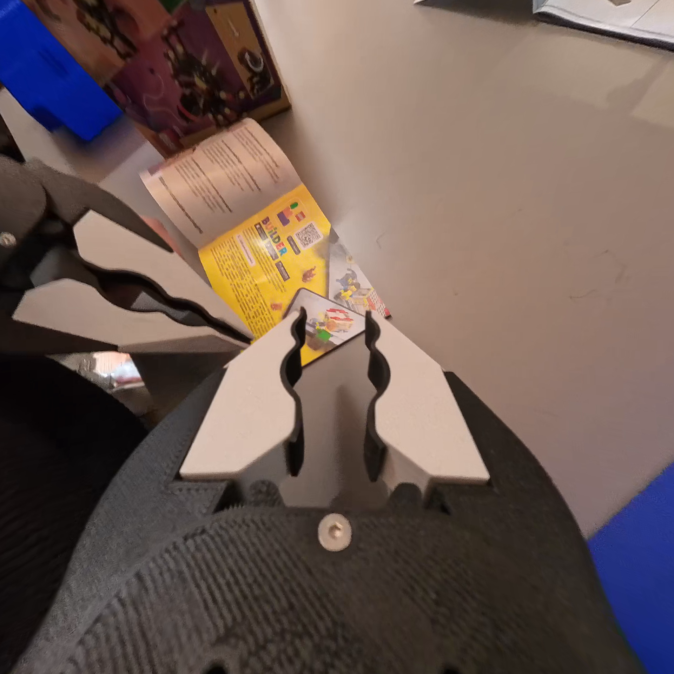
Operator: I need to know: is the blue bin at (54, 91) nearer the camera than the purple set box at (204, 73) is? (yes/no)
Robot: No
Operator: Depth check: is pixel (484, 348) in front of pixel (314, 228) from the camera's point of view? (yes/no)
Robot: Yes
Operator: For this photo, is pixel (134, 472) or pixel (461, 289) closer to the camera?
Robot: pixel (134, 472)
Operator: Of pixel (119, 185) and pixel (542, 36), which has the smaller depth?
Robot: pixel (542, 36)
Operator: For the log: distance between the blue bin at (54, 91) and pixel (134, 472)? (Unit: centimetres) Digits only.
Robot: 45.3
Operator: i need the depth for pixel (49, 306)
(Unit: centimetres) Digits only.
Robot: 12.9
